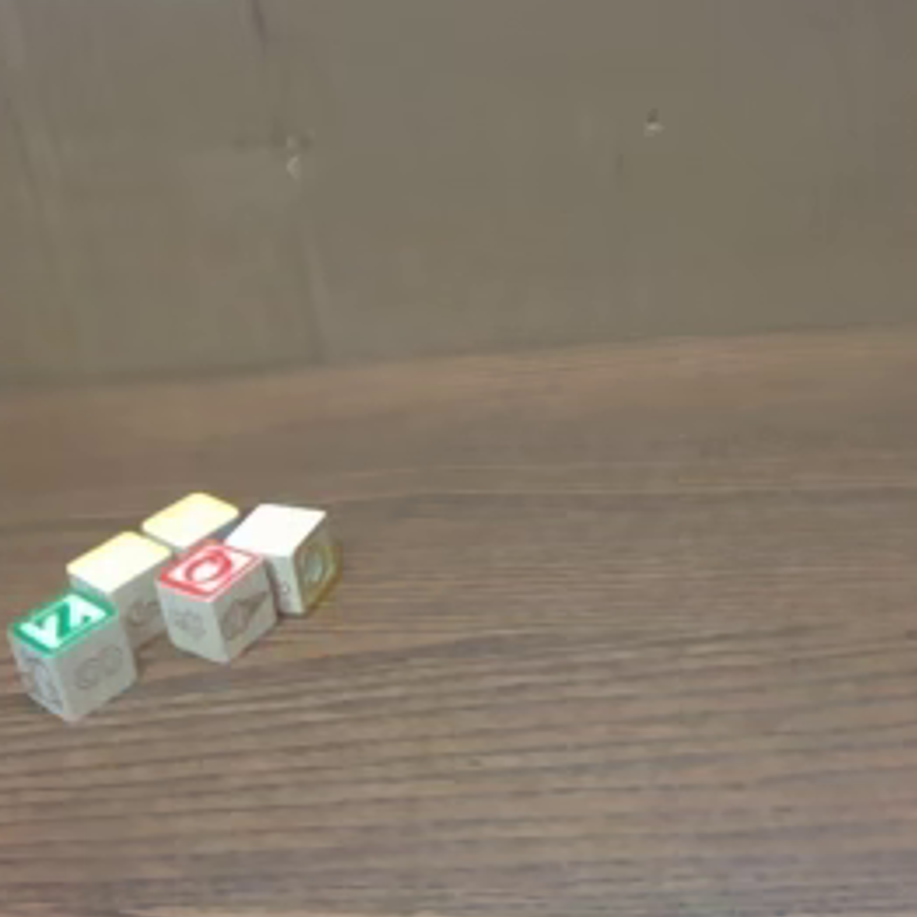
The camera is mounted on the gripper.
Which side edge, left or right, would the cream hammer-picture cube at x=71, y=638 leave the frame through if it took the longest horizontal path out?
right

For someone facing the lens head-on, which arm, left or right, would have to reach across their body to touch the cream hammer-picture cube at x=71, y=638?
left

